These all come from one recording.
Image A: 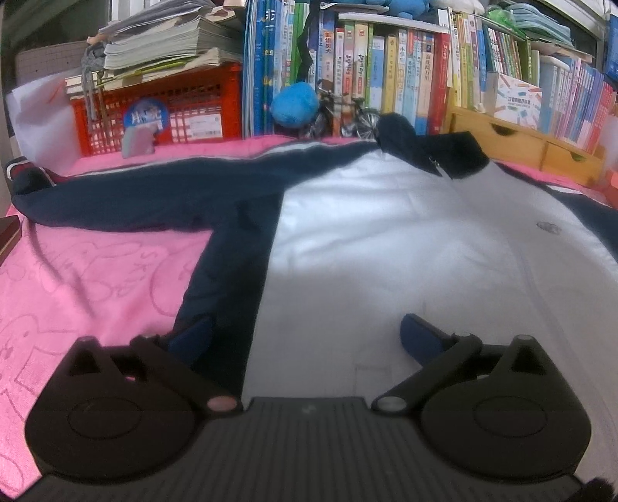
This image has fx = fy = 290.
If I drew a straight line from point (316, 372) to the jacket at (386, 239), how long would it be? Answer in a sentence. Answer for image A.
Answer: The distance is about 0.114 metres.
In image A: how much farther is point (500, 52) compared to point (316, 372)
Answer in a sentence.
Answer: Depth difference is 0.263 metres.
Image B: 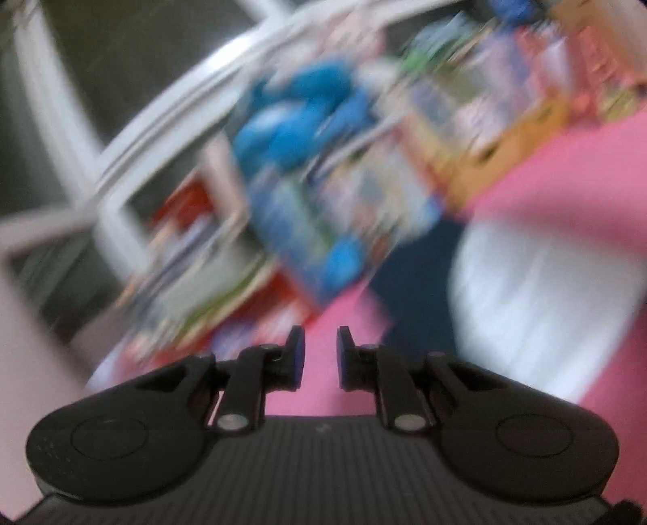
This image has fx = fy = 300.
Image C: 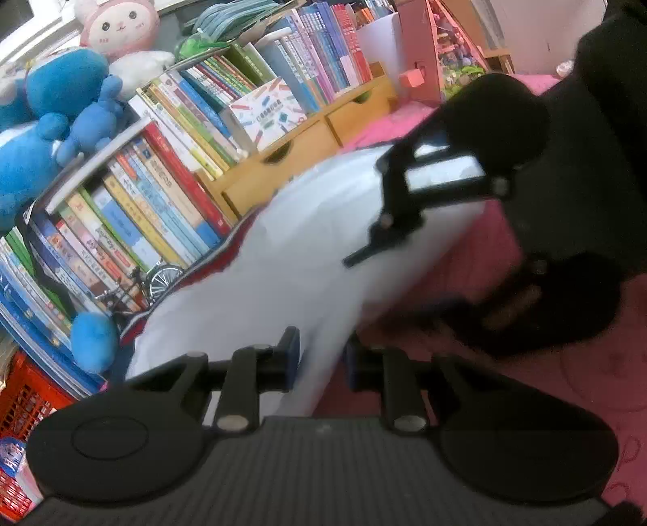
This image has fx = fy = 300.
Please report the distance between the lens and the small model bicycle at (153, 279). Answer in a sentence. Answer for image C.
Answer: It's roughly 0.379 metres from the lens.
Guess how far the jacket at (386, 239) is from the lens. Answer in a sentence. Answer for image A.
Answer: I'd say 0.199 metres.
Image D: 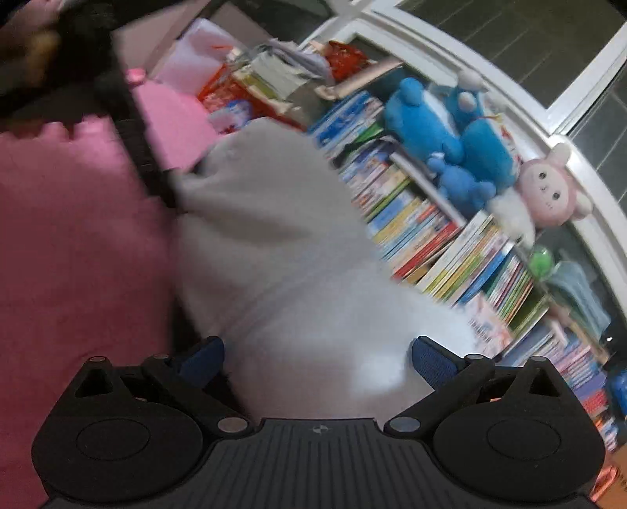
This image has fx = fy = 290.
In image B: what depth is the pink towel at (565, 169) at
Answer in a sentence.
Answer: The depth is 0.410 metres.
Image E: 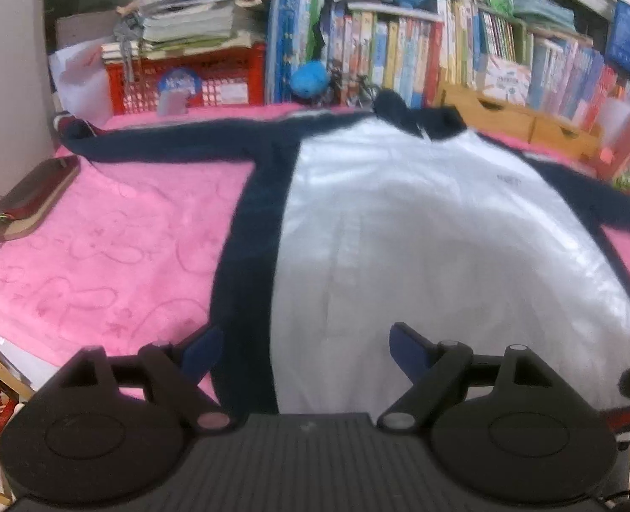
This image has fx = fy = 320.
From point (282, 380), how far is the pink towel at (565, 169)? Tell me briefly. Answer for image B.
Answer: Around 0.605 metres.
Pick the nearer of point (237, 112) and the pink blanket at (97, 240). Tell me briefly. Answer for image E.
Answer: Closer: the pink blanket at (97, 240)
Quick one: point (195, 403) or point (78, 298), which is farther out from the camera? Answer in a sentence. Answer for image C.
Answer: Point (78, 298) is deeper.
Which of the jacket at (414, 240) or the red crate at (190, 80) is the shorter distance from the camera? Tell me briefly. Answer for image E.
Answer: The jacket.
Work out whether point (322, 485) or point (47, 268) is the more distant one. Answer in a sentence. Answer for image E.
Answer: It would be point (47, 268).
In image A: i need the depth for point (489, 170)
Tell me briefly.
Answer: 0.334 metres or so.
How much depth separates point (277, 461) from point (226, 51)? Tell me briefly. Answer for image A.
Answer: Roughly 0.318 metres farther from the camera.
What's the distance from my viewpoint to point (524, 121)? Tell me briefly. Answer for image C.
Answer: About 0.063 metres.
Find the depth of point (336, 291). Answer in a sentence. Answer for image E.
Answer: The depth is 0.201 metres.
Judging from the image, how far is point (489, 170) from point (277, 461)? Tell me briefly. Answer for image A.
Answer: About 0.418 metres.
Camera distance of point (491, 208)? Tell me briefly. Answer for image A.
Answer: Depth: 0.261 metres.
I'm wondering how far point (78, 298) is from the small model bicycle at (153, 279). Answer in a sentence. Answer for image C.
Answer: It's about 0.121 metres.
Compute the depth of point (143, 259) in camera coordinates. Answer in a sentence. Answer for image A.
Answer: It's about 0.191 metres away.
